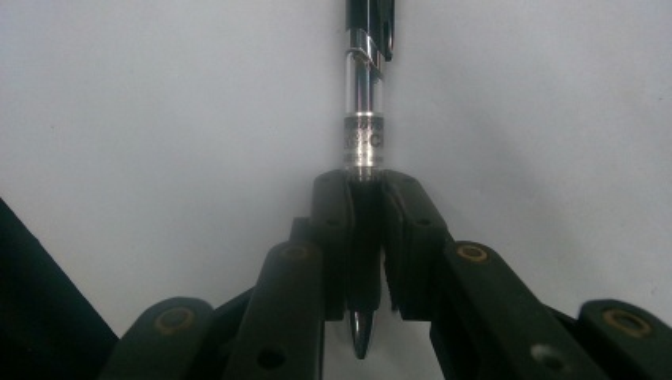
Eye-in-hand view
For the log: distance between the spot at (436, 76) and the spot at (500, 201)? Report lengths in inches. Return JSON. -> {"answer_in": 1.7}
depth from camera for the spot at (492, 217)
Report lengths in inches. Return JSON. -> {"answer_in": 4.3}
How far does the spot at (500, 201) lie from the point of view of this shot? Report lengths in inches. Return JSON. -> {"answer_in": 4.3}
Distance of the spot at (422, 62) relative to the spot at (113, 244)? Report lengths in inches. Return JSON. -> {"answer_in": 4.5}
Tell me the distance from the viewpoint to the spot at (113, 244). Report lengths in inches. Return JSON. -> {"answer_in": 4.4}
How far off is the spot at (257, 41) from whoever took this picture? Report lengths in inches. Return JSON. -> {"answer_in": 4.2}
